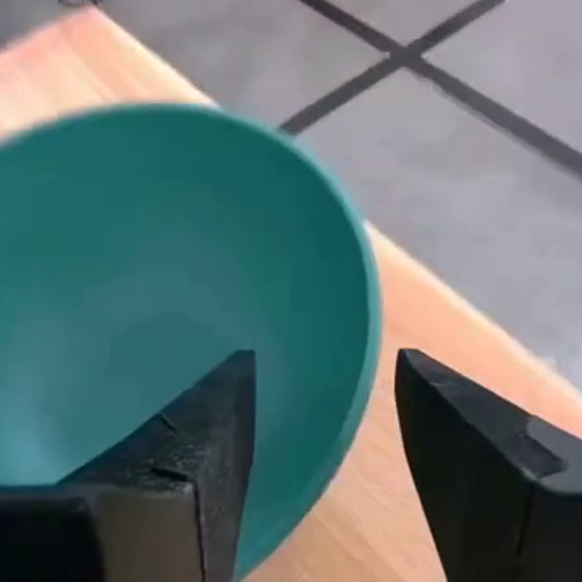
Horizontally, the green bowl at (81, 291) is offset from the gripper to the left.
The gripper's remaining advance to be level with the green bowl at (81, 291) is eight centimetres.
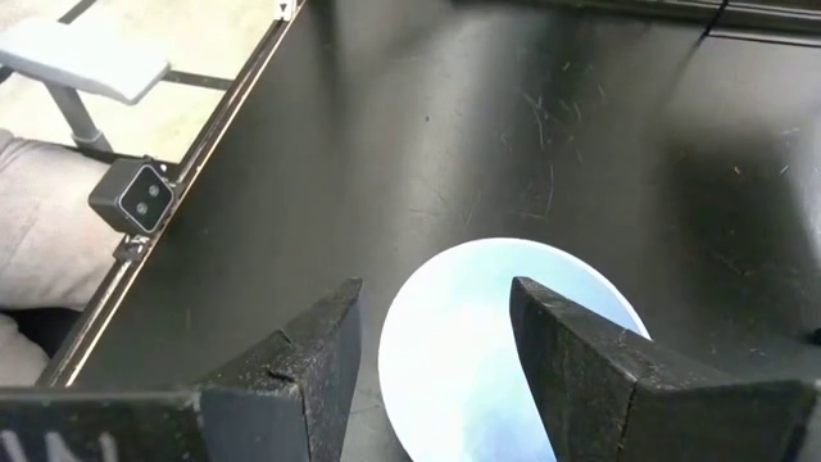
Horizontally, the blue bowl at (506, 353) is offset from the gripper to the right.
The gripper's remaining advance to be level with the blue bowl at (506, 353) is fifteen centimetres.
